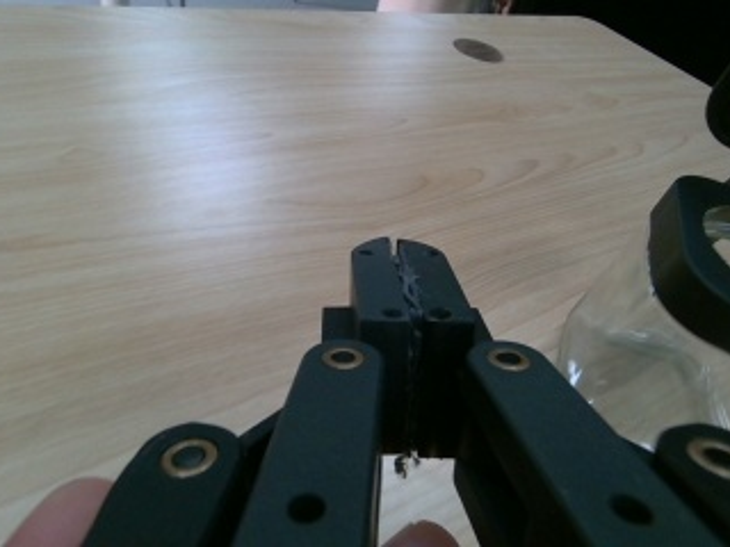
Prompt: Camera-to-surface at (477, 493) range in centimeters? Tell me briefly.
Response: Around 8 centimeters.

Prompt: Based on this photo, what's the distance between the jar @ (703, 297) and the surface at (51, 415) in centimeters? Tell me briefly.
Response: 19 centimeters or so.

